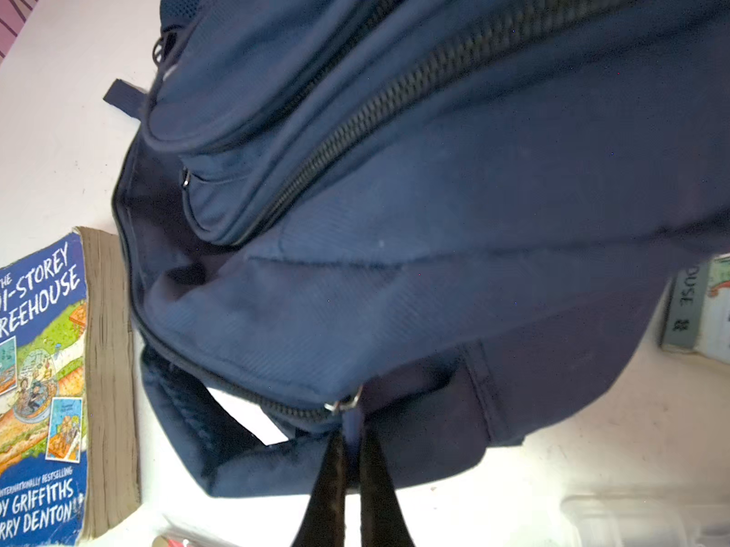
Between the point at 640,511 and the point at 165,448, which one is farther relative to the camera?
the point at 165,448

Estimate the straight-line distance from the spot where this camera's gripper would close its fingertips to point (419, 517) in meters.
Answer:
0.125

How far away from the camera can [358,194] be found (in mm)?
79

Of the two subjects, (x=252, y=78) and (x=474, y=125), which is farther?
(x=252, y=78)

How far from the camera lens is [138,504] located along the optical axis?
21.6cm

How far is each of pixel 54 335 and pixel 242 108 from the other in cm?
24.8

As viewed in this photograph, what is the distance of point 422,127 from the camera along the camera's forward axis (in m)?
0.073

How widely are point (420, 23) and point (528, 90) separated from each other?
0.088ft

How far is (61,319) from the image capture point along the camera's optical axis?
228mm

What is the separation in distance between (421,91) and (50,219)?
0.387 metres

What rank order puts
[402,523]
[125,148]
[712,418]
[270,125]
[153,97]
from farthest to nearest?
[125,148]
[712,418]
[153,97]
[270,125]
[402,523]

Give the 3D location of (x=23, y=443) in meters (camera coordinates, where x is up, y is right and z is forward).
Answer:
(-0.115, -0.247, 0.217)

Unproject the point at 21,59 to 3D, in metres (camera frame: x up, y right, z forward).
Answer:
(0.238, -0.410, 0.356)

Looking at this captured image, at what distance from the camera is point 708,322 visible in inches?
6.14

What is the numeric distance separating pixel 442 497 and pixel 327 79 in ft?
0.673

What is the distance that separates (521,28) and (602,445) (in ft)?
0.661

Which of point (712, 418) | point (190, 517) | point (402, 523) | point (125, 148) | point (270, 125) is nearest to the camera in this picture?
point (402, 523)

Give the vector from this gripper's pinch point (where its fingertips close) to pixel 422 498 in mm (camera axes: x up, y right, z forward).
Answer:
(-74, 35, 87)

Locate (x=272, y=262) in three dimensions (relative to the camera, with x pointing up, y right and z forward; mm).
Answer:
(3, -29, 95)

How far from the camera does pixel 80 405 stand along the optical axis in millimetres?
204

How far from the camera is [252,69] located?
108mm

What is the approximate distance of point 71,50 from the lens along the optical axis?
340 millimetres

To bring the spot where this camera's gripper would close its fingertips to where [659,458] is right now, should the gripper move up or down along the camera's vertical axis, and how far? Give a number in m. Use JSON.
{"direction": "down", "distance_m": 0.042}

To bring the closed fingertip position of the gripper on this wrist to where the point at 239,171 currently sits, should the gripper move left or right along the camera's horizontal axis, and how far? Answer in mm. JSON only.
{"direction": "left", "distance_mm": 48}

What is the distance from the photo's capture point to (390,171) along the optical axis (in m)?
0.075

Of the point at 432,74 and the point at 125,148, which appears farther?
the point at 125,148

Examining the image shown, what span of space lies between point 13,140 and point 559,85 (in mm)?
510
